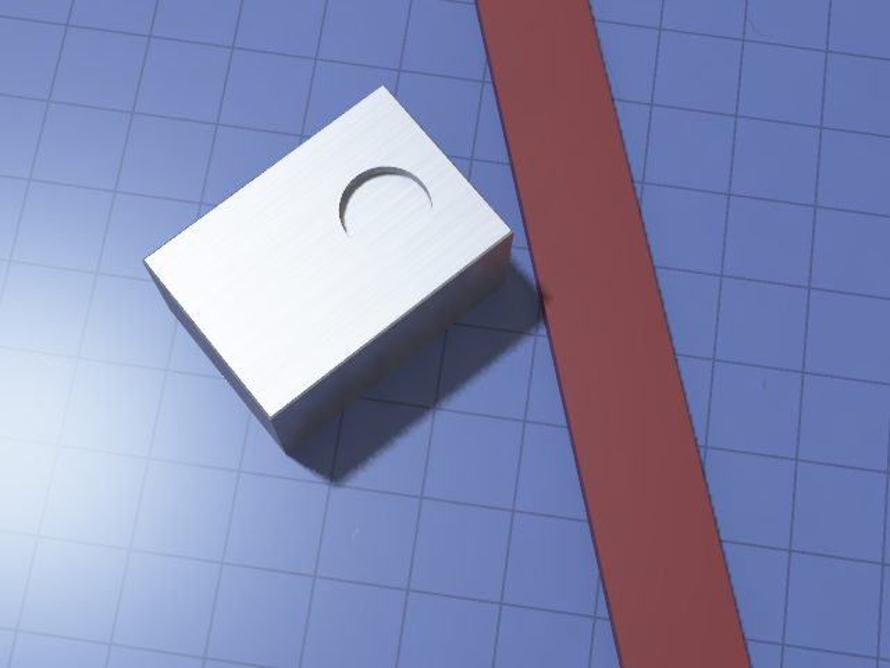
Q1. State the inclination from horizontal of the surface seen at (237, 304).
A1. 0 degrees

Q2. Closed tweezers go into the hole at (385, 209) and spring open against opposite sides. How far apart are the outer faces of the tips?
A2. 0.8 in

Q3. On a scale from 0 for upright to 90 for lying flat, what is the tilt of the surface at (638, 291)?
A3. 90 degrees

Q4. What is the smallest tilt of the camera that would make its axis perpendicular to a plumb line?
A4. 74 degrees

